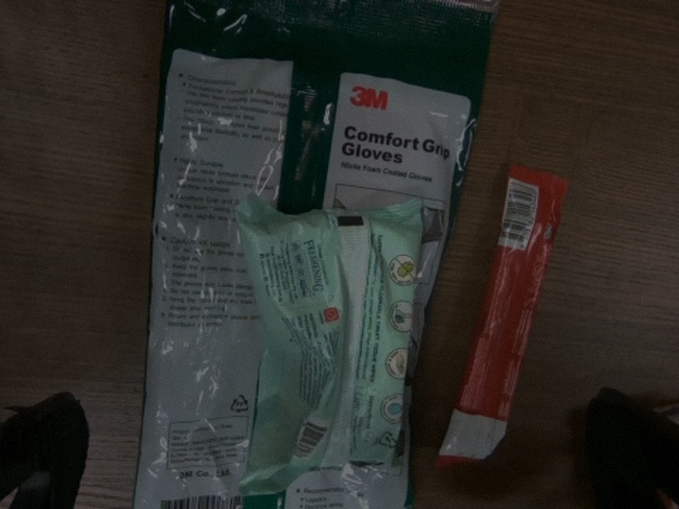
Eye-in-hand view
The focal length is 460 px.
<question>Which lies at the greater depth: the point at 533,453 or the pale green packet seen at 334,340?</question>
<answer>the point at 533,453</answer>
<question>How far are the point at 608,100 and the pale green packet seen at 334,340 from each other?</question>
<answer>around 180 millimetres</answer>
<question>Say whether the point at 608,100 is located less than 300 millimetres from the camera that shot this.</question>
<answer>yep</answer>
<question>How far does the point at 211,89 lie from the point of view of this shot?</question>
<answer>around 191 millimetres</answer>
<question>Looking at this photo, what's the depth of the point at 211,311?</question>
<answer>around 198 millimetres</answer>
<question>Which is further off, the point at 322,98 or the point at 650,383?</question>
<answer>the point at 650,383</answer>
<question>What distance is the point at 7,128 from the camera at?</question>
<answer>around 198 millimetres</answer>
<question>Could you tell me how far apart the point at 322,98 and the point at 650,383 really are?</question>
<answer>around 232 millimetres</answer>
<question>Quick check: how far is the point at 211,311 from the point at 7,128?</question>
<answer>around 118 millimetres</answer>
